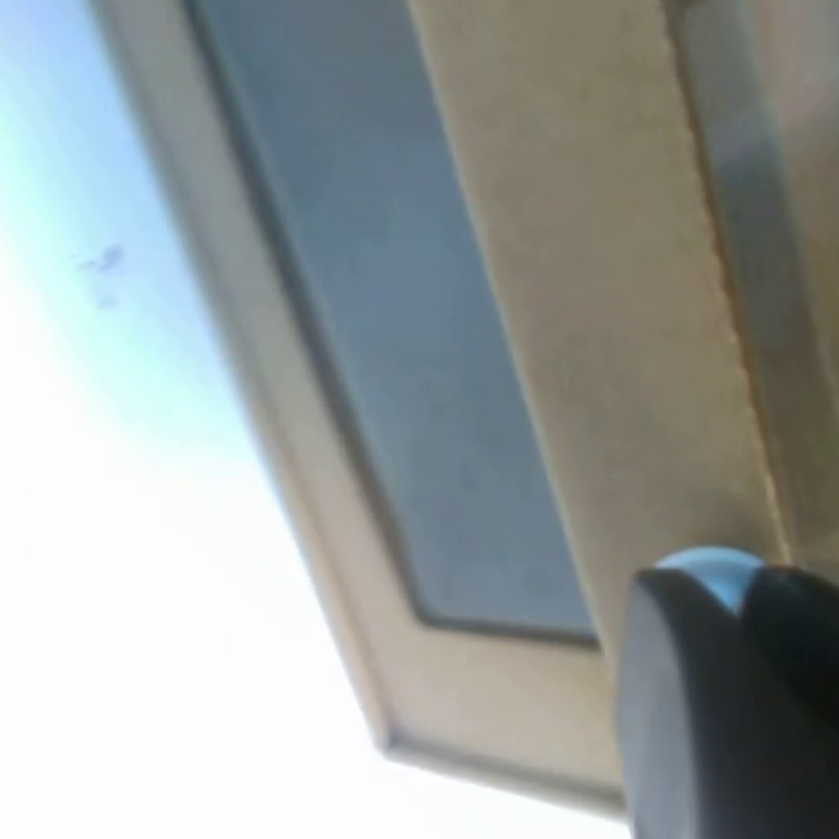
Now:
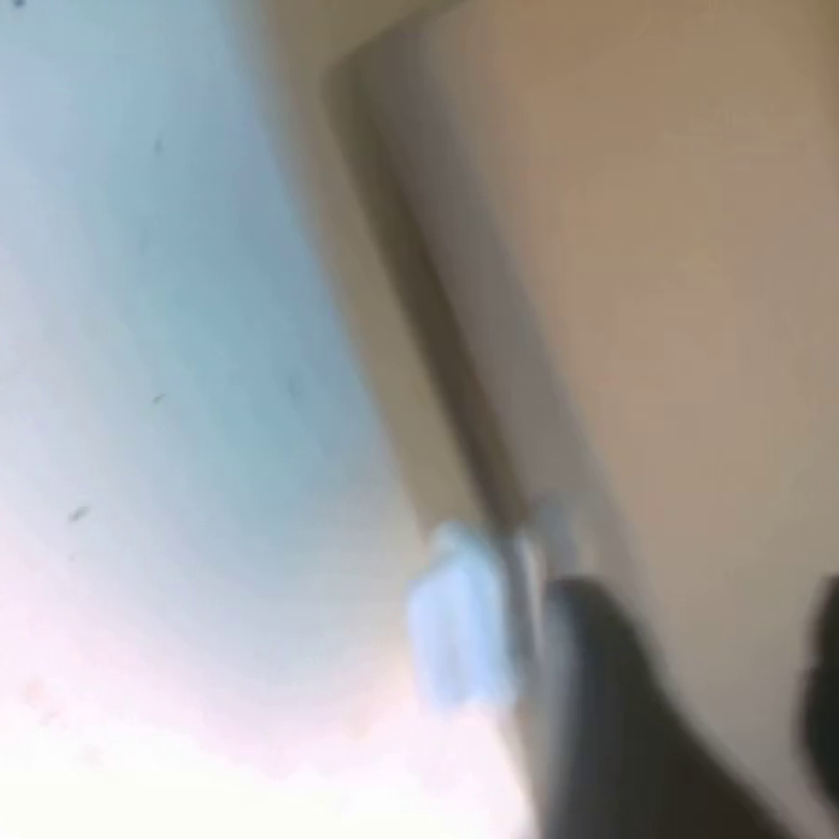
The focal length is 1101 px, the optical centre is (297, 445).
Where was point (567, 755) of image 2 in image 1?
on the gripper
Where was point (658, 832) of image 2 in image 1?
on the gripper
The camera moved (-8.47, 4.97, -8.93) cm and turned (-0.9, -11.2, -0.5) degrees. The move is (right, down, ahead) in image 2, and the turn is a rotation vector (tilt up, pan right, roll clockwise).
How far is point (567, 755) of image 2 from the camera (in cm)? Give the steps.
Match in image 1: it moves with the camera, so can't triangulate
Depth by eye ~ 8.1 cm
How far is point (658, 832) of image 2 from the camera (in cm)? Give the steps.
Match in image 1: it moves with the camera, so can't triangulate
Depth by eye ~ 6.8 cm
